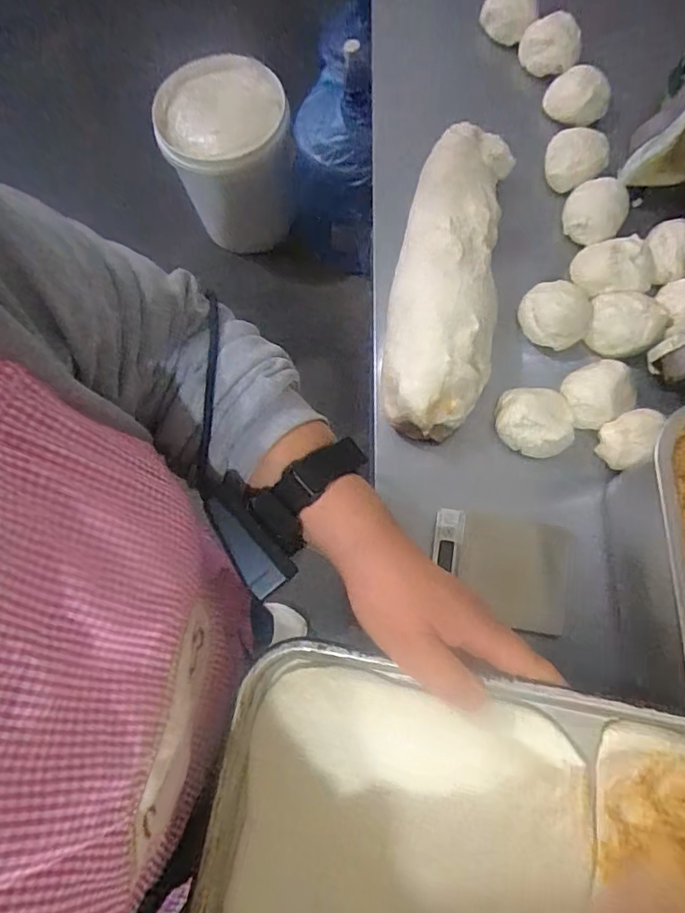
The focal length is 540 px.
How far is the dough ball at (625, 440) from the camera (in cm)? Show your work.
Opposite edges: (597, 456), (665, 417)
Real size ≈ 7.5 cm
Size in pixels = sqrt((665 - 597)^2 + (456 - 417)^2) = 78 px
Depth = focal length * real size / size in pixels = 540 * 7.5 / 78 = 51.9 cm
